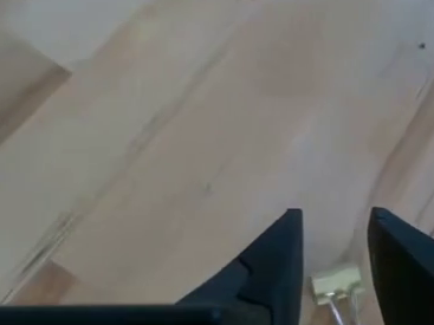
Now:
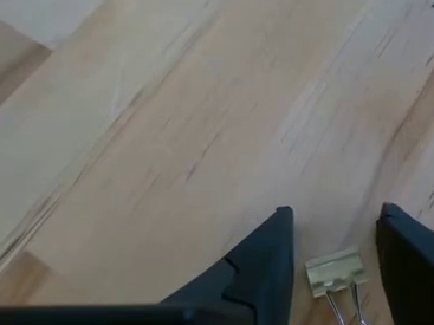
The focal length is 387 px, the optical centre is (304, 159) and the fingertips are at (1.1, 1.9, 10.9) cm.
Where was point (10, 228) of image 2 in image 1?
[35, 240]
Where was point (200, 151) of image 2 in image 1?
[215, 170]
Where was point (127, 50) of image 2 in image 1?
[143, 79]
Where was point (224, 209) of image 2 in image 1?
[236, 224]
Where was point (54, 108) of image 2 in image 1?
[75, 128]
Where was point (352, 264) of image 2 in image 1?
[351, 277]
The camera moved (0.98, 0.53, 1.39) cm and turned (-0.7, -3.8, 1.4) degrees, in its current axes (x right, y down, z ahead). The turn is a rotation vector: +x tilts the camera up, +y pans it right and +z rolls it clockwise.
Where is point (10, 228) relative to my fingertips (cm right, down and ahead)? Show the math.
In image 1: (35, 240)
Lens distortion: small
Without the rotation = (35, 240) rotated by (0.7, 3.8, -1.4) degrees = (74, 238)
Shift in x = 74 - 10 = 64 px
Pixels from centre = 74 - 304 = -230 px
Depth = (focal length * move right - pixels from centre * move ahead) / shift = (387 * 0.98 - (-230) * 1.39) / 64 = (379.26 - (-319.7)) / 64 = 698.96 / 64 = 10.9 cm
Right of the camera = (x - centre x) * depth / focal length = (10 - 304) * 10.9 / 387 = -8.3 cm
Down from the camera = (y - centre y) * depth / focal length = (228 - 159) * 10.9 / 387 = 1.9 cm
Offset = (right, down, depth) - fingertips = (-8.3, 1.9, 10.9) - (1.1, 1.9, 10.9) = (-9.4, 0.0, 0.0) cm
Would closing now pinch that exact spot? no
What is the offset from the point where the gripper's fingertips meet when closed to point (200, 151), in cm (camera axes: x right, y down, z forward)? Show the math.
In image 1: (215, 170)
Lens distortion: small
Without the rotation = (215, 170) rotated by (0.7, 3.8, -1.4) degrees = (242, 167)
Shift in x = 242 - 200 = 42 px
Pixels from centre = 242 - 304 = -62 px
Depth = (focal length * move right - pixels from centre * move ahead) / shift = (387 * 0.98 - (-62) * 1.39) / 42 = (379.26 - (-86.18)) / 42 = 465.44 / 42 = 11.1 cm
Right of the camera = (x - centre x) * depth / focal length = (200 - 304) * 11.1 / 387 = -3.0 cm
Down from the camera = (y - centre y) * depth / focal length = (151 - 159) * 11.1 / 387 = -0.2 cm
Offset = (right, down, depth) - fingertips = (-3.0, -0.2, 11.1) - (1.1, 1.9, 10.9) = (-4.1, -2.1, 0.2) cm
Would closing now pinch that exact spot? no
